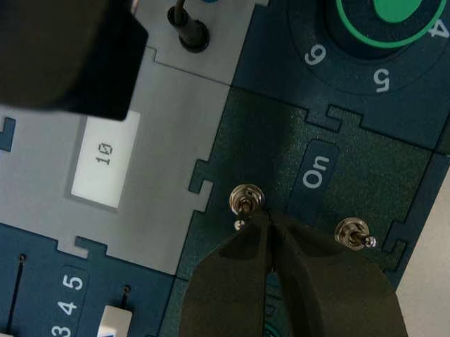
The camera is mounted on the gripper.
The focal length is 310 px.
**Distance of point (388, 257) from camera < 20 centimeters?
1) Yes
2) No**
1) Yes

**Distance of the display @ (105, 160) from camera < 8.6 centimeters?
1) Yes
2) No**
2) No

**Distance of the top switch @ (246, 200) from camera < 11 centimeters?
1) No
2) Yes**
1) No

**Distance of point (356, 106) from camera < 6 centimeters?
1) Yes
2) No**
2) No

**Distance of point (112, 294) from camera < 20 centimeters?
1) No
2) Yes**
2) Yes

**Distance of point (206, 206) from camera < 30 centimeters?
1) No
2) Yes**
2) Yes

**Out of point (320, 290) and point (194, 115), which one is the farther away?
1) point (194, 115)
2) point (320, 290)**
1) point (194, 115)

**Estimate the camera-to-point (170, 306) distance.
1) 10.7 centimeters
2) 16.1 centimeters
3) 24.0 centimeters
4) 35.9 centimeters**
2) 16.1 centimeters

